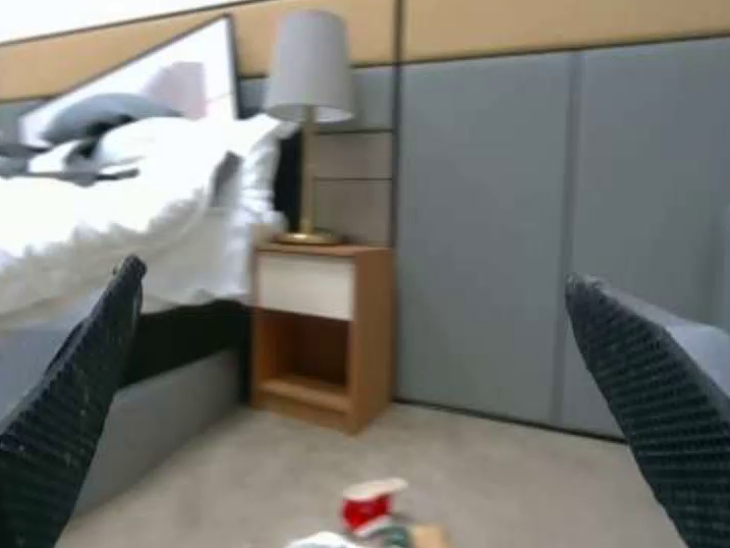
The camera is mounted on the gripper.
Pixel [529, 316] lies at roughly 1.6 m from the camera.
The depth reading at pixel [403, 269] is 1.7 m.
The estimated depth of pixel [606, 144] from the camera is 1.5 m.
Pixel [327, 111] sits 1.6 m from the camera.
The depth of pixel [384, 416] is 1.7 m.
